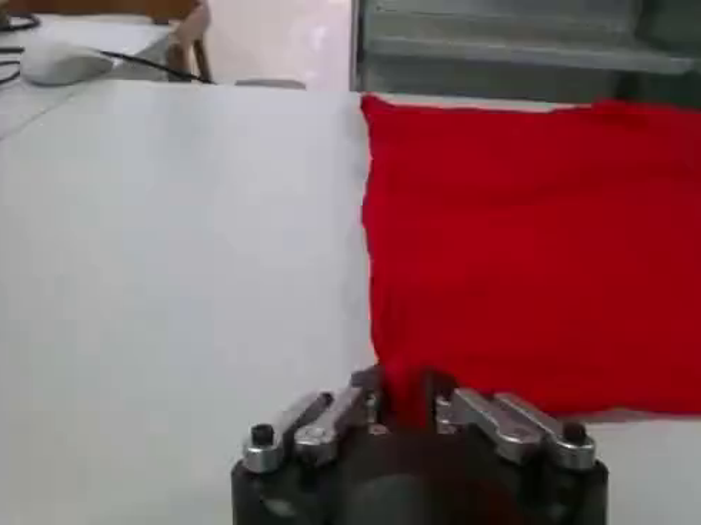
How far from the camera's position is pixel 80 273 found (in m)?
0.295

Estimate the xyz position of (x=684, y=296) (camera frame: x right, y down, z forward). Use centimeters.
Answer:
(21.4, 2.1, 28.8)

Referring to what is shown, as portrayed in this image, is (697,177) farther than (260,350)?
Yes

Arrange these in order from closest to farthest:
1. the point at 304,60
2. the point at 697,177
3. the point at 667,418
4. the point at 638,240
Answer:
the point at 667,418 < the point at 638,240 < the point at 697,177 < the point at 304,60

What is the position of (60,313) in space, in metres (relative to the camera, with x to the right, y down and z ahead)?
(-0.159, 0.028, 0.266)

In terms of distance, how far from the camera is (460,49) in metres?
1.222

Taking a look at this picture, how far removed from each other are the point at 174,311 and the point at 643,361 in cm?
25.7

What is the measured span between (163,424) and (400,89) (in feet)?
5.217

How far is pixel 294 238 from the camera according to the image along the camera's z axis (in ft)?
1.092

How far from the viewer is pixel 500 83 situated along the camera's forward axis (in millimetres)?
1604

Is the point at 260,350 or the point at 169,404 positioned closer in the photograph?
the point at 169,404

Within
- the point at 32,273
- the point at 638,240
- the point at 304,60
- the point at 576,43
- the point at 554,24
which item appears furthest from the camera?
the point at 304,60

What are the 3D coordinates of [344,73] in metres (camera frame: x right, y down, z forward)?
(-0.019, -0.712, 1.783)

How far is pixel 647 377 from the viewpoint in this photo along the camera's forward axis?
0.762ft

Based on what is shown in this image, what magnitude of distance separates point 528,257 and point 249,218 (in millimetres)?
202

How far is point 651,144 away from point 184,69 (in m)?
1.153

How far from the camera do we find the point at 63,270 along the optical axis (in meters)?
0.296

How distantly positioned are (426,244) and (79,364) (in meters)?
0.212

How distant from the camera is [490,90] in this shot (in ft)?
5.319

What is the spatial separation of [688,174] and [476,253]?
0.284 m

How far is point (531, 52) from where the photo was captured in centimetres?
122.1

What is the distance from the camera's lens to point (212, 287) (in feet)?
0.945

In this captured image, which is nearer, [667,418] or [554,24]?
[667,418]
